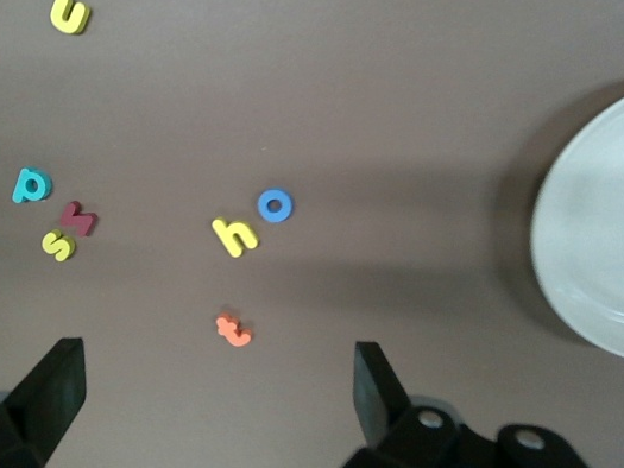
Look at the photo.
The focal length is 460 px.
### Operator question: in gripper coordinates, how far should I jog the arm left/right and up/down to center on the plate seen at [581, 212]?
right by 23.7 centimeters and up by 2.4 centimeters

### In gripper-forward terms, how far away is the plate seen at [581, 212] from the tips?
15.0 centimeters

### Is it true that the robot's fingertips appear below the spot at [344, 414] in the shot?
no

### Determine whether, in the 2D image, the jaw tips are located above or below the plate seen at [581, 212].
below

